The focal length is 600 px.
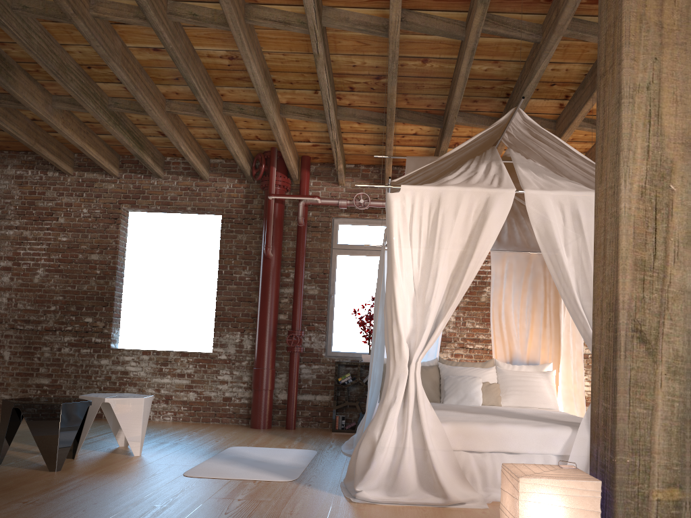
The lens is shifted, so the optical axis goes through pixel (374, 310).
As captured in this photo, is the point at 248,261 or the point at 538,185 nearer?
the point at 538,185

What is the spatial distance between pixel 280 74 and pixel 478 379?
11.3ft

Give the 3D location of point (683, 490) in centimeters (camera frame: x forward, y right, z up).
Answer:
(222, 116, -67)

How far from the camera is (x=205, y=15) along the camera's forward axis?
455 centimetres

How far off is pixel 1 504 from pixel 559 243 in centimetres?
372

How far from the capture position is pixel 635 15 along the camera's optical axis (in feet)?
7.77

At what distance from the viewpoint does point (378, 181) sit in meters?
7.64

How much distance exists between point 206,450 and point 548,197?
369cm

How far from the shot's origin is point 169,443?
18.9 feet

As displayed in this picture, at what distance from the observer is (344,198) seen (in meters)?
7.24

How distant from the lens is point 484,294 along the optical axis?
296 inches

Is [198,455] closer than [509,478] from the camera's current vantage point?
No

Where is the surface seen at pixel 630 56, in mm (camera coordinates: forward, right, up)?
(2354, 1006, 1005)

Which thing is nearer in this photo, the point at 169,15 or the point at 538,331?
the point at 169,15

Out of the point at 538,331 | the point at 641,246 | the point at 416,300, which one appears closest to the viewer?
the point at 641,246

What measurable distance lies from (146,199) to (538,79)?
201 inches

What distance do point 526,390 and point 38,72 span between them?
5.59 meters

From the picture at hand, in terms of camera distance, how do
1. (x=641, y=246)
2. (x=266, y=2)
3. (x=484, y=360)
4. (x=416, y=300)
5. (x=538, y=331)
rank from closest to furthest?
(x=641, y=246)
(x=416, y=300)
(x=266, y=2)
(x=538, y=331)
(x=484, y=360)

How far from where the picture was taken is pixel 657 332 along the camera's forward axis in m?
2.27

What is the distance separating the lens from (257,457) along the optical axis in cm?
514

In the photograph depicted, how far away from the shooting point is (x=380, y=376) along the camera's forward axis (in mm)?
5711

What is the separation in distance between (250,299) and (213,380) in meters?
1.10

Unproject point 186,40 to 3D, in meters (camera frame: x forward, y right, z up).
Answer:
(4.93, -1.57, 2.23)
